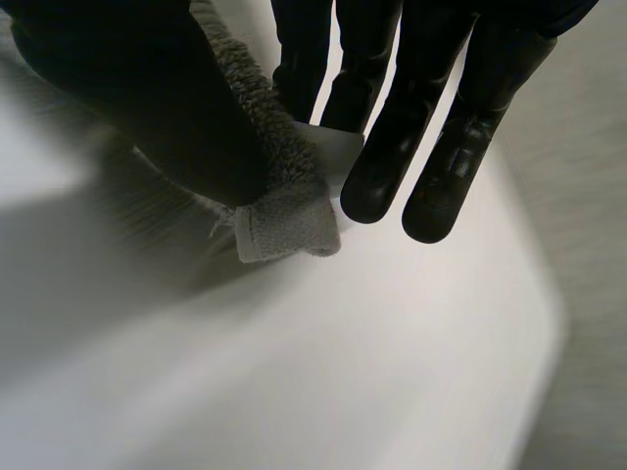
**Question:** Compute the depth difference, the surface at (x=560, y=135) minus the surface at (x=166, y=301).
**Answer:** 0.329 metres

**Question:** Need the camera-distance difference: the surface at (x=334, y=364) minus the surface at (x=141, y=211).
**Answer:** 0.060 metres

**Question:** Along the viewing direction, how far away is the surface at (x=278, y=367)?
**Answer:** 0.238 metres

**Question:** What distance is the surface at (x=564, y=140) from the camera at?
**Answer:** 0.534 metres

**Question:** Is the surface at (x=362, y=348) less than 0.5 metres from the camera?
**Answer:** yes

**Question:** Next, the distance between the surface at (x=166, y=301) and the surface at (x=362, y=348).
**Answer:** 0.150 metres

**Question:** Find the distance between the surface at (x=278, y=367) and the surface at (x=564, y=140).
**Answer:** 0.522 metres

